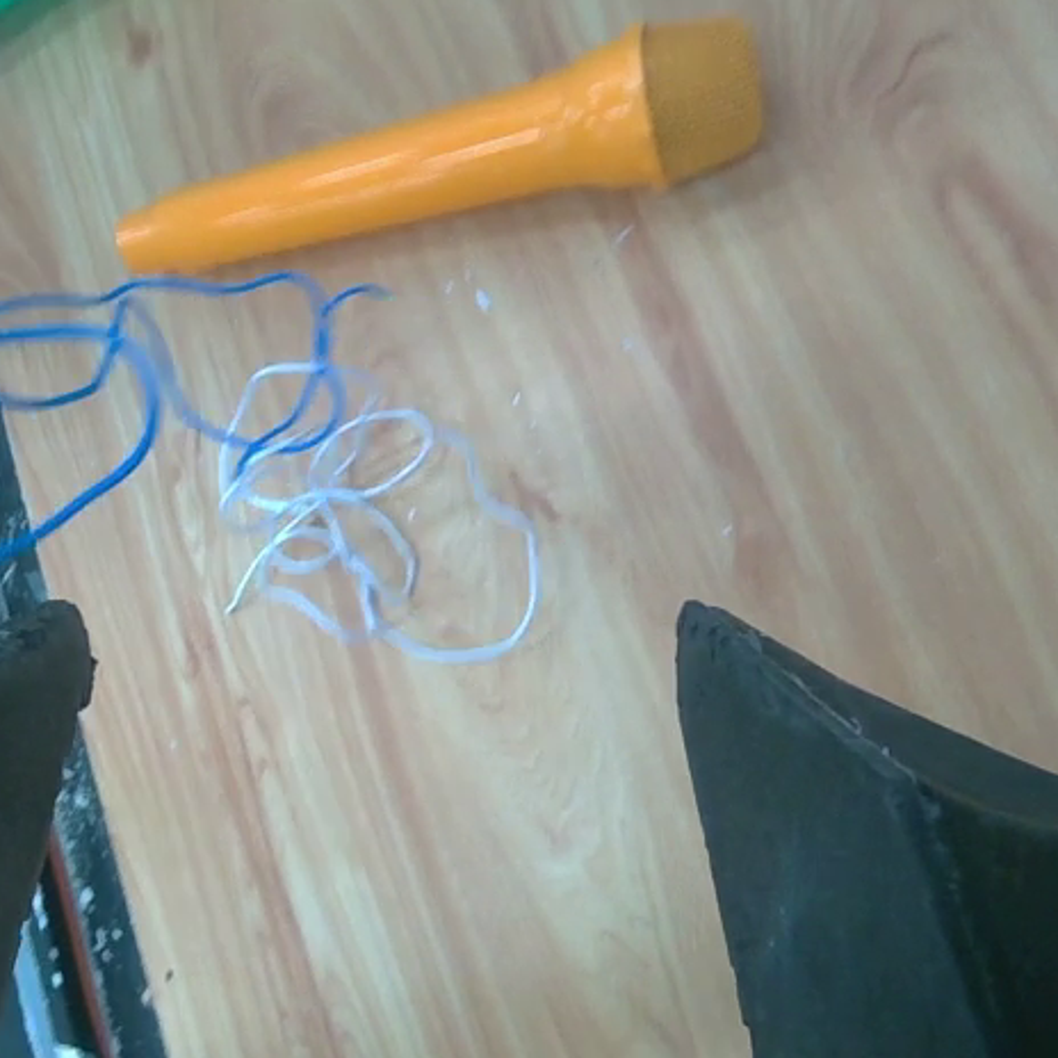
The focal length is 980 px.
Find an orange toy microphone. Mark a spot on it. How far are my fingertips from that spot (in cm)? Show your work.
Where the fingertips would meet: at (370, 633), depth: about 14.9 cm
Orange toy microphone: at (637, 119), depth: about 28.5 cm
Ahead = object depth - fingertip depth = 28.5 - 14.9 = 13.6 cm
Right of the fingertips: about 7.2 cm
Down from the fingertips: about -13.3 cm
Straight-line distance = sqrt(ahead^2 + right^2 + down^2) = sqrt(13.6^2 + 7.2^2 + (-13.3)^2) = 20.3 cm
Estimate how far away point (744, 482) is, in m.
0.307
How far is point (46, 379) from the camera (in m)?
0.415
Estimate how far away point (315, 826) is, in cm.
34.9
